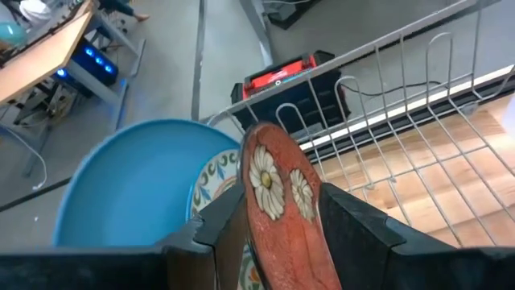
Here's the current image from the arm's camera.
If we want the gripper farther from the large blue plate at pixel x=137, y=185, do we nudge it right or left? Right
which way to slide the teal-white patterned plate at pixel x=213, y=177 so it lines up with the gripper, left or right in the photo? Right
